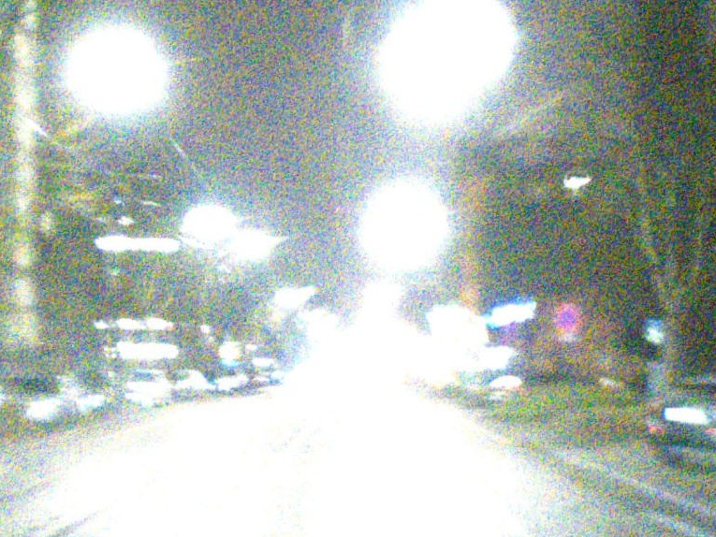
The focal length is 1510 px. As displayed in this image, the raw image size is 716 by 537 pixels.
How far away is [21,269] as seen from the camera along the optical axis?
4698cm

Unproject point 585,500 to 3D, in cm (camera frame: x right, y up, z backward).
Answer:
(277, -268, -1820)

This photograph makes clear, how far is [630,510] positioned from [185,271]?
208 feet

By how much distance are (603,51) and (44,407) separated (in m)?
17.8

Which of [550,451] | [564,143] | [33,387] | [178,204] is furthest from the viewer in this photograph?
[178,204]

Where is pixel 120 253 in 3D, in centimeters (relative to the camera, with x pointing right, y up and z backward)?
(-880, 52, -5631)

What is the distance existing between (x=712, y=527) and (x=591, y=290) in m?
19.3

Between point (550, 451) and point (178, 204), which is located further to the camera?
point (178, 204)

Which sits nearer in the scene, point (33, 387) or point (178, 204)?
point (33, 387)

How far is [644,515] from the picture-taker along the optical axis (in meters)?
16.4

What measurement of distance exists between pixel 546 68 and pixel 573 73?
2.32ft

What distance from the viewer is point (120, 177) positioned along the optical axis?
48542 mm

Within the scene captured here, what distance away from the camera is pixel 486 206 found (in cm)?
6308

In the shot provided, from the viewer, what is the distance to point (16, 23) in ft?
90.9

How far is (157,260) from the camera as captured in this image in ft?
226

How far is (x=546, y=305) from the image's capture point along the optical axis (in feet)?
112

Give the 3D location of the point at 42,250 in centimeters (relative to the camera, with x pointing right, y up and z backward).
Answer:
(-957, 52, -4613)

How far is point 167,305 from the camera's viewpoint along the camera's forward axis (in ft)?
229

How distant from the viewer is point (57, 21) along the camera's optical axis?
92.6 ft

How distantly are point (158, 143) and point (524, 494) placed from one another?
4144cm

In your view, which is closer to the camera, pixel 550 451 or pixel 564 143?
pixel 550 451

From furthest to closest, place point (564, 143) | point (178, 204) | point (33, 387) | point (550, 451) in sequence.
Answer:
point (178, 204) > point (33, 387) > point (564, 143) > point (550, 451)

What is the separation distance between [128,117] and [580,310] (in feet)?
97.5
